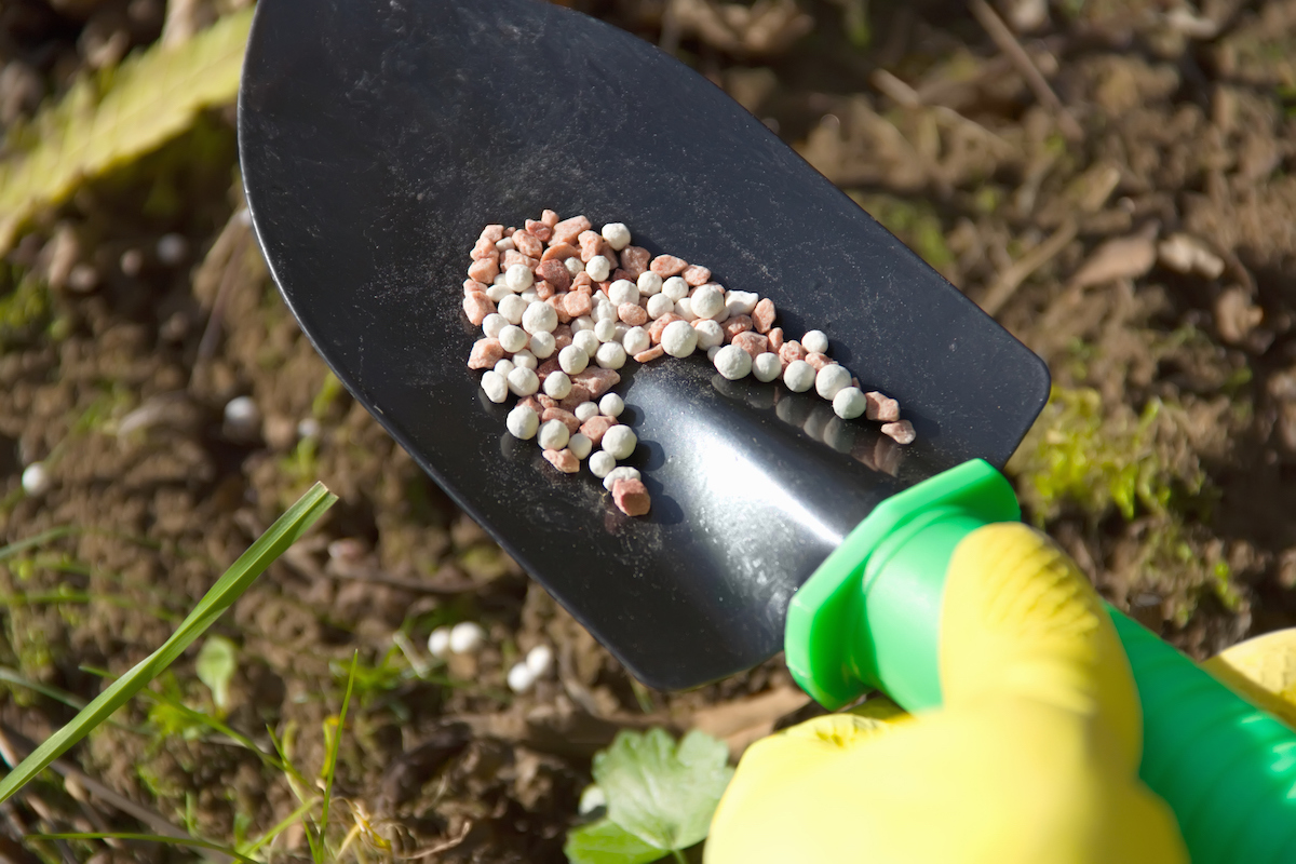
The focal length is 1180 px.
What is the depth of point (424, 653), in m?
0.23
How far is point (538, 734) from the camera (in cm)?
21.4
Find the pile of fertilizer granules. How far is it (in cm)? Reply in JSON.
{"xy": [616, 323], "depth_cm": 19.4}
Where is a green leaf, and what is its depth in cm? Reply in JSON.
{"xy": [663, 785], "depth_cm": 19.1}
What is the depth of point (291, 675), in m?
0.23
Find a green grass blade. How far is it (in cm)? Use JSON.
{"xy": [337, 746], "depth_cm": 18.6}
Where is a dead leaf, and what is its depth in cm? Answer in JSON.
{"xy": [747, 716], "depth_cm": 21.2}
